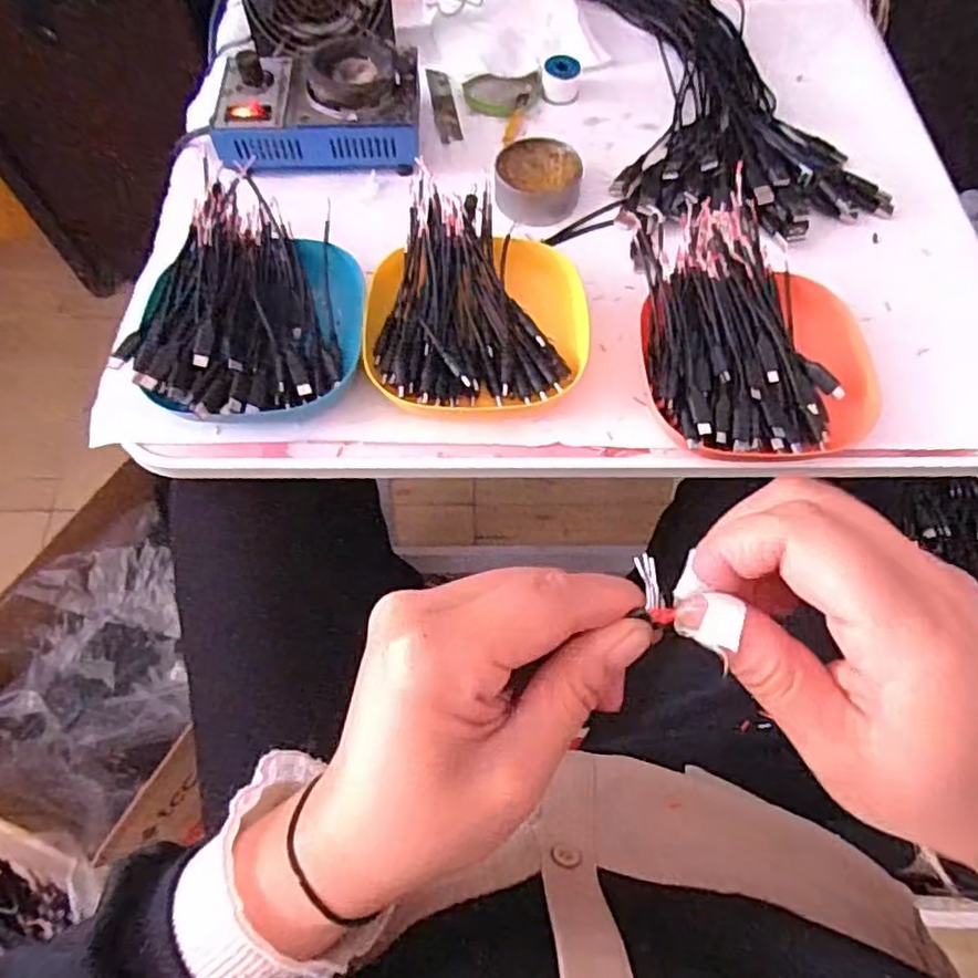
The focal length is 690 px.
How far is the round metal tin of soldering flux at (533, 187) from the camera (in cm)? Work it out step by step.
Edge pixels: (538, 137), (538, 227)
Physical span ≈ 6.7 cm
Span in pixels = 227 - 137 = 90 px
Depth = focal length * physical span / span in pixels = 690 * 6.7 / 90 = 51.4 cm
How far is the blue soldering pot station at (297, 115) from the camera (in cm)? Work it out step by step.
Edge pixels: (211, 117), (419, 117)
Physical span ≈ 15.6 cm
Span in pixels = 419 - 211 = 208 px
Depth = focal length * physical span / span in pixels = 690 * 15.6 / 208 = 51.8 cm
